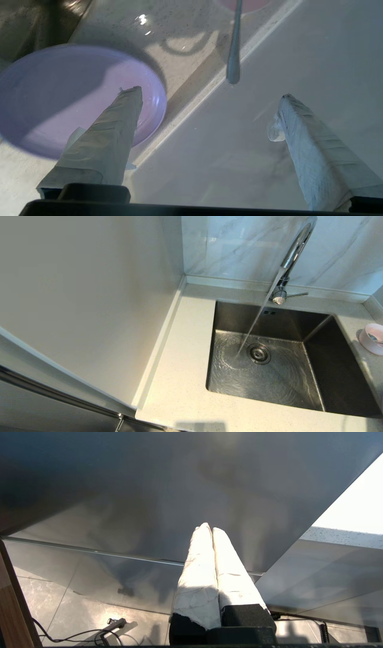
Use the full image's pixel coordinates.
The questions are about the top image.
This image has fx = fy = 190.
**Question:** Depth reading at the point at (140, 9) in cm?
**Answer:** Roughly 21.9 centimeters.

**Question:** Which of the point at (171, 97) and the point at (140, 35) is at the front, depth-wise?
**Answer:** That's the point at (140, 35).

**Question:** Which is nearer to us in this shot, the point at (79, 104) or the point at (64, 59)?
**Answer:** The point at (64, 59), by the look of it.

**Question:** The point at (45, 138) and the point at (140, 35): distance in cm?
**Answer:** Close to 19.3 centimeters.

